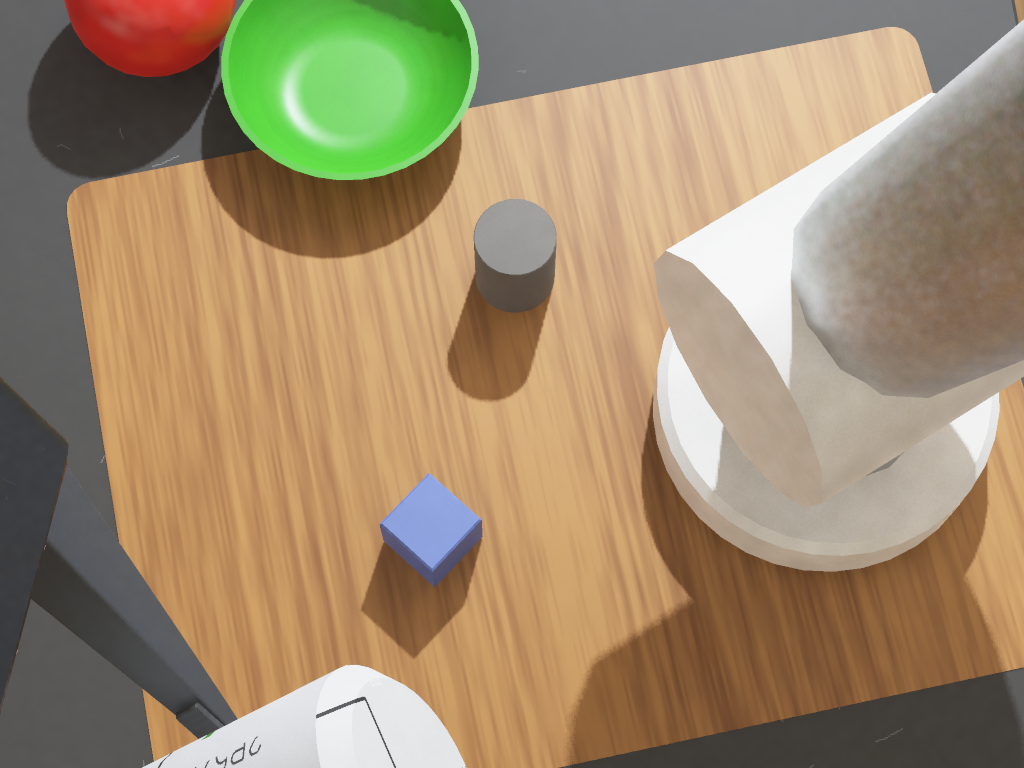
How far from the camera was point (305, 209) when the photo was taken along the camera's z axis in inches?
35.23

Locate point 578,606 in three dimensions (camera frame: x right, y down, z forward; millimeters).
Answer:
(27, 90, 840)

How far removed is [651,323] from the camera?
2.881ft

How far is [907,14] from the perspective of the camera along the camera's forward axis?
924mm

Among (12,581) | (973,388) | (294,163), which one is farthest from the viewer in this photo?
(294,163)

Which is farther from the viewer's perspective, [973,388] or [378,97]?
[378,97]

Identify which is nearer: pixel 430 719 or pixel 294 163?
pixel 430 719

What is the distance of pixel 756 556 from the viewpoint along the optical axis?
84.2cm

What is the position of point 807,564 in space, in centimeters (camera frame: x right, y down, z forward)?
(11.8, 7.2, 83.1)

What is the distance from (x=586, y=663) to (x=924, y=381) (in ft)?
0.76

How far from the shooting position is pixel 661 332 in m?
0.88

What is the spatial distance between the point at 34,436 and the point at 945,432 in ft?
1.45

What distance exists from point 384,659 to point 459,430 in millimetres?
100

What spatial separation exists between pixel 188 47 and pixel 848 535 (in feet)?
1.12

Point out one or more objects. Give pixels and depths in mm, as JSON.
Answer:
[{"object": "cube", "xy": [431, 529], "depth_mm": 820}]

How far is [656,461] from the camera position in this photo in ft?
2.82

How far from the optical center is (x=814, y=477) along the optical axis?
70.8 centimetres

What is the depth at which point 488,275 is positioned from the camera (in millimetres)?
849
